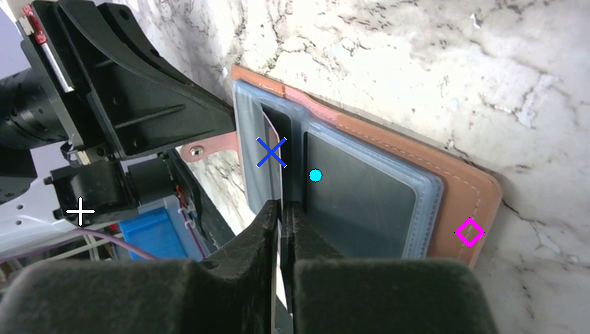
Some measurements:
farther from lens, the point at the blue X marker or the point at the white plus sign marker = point at the white plus sign marker
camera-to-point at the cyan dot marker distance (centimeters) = 13.6
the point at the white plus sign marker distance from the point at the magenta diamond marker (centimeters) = 42.9
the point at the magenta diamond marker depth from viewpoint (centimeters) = 8.3
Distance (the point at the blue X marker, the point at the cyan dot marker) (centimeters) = 3.4
